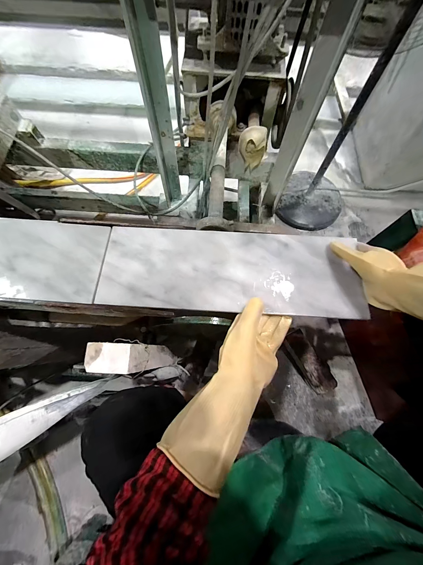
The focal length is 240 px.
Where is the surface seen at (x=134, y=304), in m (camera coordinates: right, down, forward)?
(-0.128, 0.037, 0.396)

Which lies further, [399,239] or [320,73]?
[399,239]

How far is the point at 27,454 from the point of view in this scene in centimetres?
90.3

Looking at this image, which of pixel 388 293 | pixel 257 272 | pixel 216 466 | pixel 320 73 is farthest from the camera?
pixel 320 73

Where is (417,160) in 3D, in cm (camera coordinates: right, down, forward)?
(110.3, -65.2, 126.8)

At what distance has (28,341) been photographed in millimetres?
612

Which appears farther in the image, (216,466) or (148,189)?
(148,189)

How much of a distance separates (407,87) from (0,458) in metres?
1.961

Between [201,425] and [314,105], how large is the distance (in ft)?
2.257

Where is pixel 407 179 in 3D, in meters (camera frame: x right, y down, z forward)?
(1.129, -0.590, 1.364)

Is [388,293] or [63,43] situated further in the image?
[63,43]

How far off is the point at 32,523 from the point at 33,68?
2.512 meters

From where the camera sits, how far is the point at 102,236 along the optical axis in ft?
1.468

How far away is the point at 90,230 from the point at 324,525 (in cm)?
54.2

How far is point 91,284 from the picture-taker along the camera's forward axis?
0.416 metres

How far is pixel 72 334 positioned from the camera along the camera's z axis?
783 millimetres

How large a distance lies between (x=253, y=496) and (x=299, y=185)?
4.835 ft

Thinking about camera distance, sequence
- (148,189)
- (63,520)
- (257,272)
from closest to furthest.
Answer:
(257,272), (63,520), (148,189)

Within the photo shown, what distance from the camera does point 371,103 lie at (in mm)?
1434

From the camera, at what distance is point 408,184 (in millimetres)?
1390

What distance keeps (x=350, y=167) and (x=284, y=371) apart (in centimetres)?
140.5

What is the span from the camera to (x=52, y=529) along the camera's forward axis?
2.694 feet

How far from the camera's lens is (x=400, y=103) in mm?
1182
